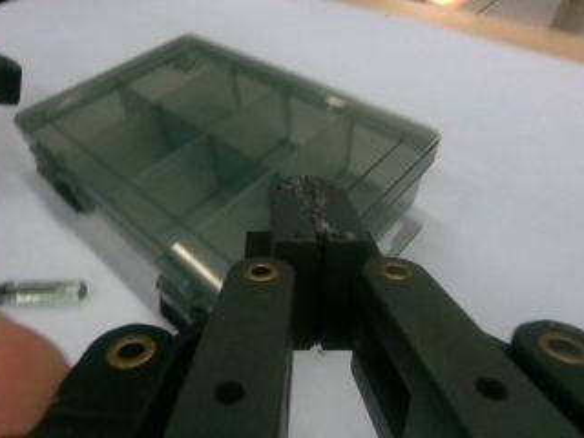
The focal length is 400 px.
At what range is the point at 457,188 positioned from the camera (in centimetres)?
23.7

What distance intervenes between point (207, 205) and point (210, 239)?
74mm

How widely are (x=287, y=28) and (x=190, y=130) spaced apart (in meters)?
0.222

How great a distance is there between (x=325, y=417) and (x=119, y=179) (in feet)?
0.450

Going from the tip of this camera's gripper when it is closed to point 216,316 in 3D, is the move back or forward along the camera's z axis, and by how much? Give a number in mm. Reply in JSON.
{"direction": "back", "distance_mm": 51}

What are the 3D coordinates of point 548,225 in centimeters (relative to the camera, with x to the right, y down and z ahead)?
(13.6, 0.3, 21.6)

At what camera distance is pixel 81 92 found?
23.9 centimetres

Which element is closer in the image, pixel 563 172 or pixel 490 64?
pixel 563 172

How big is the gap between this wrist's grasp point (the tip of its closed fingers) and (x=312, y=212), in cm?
2.2

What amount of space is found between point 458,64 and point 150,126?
0.827 feet

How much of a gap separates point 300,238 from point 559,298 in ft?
0.538

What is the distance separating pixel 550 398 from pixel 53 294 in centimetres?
20.1

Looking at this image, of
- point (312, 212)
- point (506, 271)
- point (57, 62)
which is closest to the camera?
point (312, 212)

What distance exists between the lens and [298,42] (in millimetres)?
367

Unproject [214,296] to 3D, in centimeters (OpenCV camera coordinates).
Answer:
(-2.9, 2.8, 14.4)

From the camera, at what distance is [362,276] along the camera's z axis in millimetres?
75

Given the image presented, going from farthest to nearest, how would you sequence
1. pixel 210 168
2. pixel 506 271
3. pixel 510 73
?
1. pixel 510 73
2. pixel 210 168
3. pixel 506 271

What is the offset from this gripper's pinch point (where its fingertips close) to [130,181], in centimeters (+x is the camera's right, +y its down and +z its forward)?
(-7.9, -2.4, 6.9)

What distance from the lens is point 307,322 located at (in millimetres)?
84

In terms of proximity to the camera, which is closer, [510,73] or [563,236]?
[563,236]

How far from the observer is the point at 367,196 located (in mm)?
173

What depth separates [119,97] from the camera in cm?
25.7

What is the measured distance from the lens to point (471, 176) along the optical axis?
243mm

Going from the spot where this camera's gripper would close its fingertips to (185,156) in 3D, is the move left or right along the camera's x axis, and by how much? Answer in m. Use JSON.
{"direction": "left", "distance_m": 0.060}

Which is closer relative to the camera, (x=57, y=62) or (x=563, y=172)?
(x=563, y=172)

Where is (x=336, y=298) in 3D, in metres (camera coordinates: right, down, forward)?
(0.009, 0.016, 0.082)

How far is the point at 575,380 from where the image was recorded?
5.4 cm
